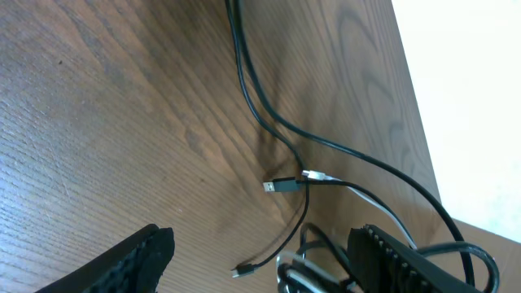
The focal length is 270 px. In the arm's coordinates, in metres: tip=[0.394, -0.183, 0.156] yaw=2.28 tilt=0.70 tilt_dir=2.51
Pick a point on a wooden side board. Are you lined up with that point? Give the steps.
Wooden side board: at (136, 146)
Where the gripper would land if lowered vertically: (133, 140)
Error right in the image ~ 0.002 m
Error up in the image ~ -0.006 m
Image right, in the arm's axes = (cos(yaw), sin(yaw)) = (cos(2.28), sin(2.28)) = (-0.651, 0.759)
Image up, in the arm's axes = (-sin(yaw), cos(yaw)) = (-0.759, -0.651)
Move = error right * image right + error up * image up = 0.002 * (-0.651, 0.759) + (-0.006) * (-0.759, -0.651) = (0.003, 0.005) m
Goal = tip + move = (0.394, -0.183) + (0.003, 0.005) = (0.397, -0.178) m
Length of the move = sqrt(0.003**2 + 0.005**2) = 0.006 m
Lined up (within 0.02 m)? 0.006 < 0.02, so yes
